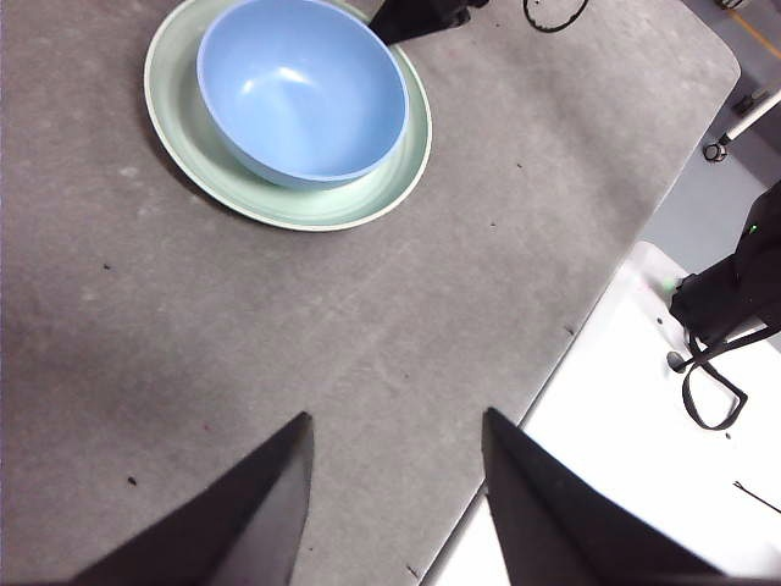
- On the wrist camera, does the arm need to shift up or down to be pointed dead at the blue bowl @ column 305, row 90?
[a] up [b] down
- [a] up
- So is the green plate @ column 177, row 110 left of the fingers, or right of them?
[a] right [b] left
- [b] left
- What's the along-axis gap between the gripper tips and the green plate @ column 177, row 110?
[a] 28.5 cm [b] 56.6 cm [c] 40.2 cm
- [a] 28.5 cm
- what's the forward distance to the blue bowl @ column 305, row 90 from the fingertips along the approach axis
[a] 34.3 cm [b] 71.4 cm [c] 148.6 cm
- [a] 34.3 cm
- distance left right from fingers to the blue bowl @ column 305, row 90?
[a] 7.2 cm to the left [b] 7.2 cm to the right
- [a] 7.2 cm to the left
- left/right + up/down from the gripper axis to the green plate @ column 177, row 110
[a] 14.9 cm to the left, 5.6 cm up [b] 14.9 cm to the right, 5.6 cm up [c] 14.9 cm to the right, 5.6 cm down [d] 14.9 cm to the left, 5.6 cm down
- [a] 14.9 cm to the left, 5.6 cm up
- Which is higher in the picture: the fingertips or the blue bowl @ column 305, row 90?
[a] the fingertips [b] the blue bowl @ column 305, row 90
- [b] the blue bowl @ column 305, row 90
